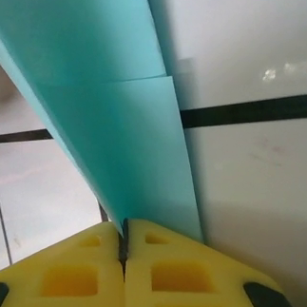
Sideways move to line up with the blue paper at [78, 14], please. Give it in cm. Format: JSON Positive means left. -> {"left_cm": 1.1}
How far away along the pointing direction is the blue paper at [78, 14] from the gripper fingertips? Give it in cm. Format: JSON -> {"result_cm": 1.8}
